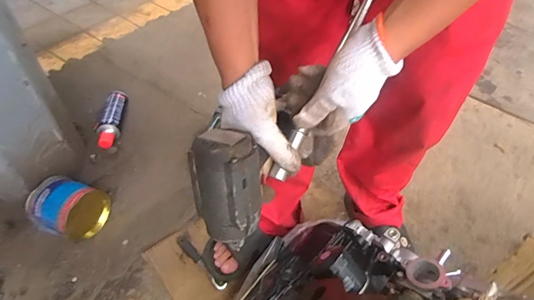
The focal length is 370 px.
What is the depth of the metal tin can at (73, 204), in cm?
81.9
